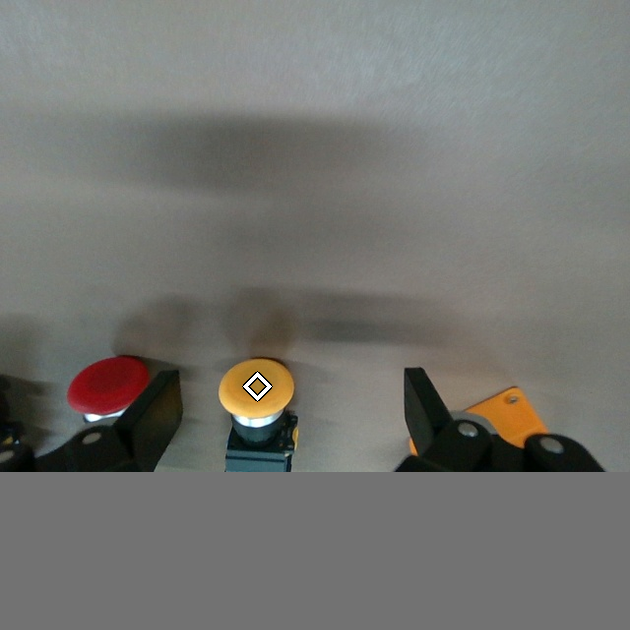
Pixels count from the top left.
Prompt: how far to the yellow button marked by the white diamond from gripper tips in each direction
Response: 0.020 m left, 0.022 m down, 0.032 m forward.

